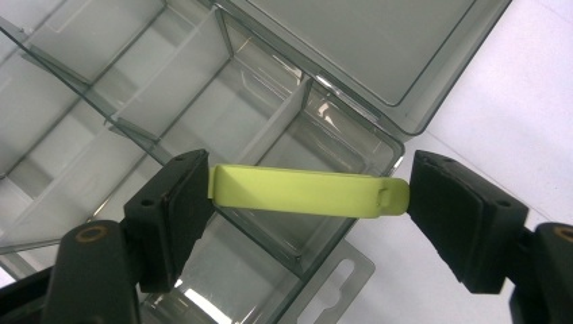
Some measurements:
Where in the image do you see the flat yellow-green strip, and how far from the camera (in centimetres)? Write missing for anything that's not in the picture.
(x=304, y=191), 8.8 cm
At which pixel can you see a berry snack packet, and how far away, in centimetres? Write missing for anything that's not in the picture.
missing
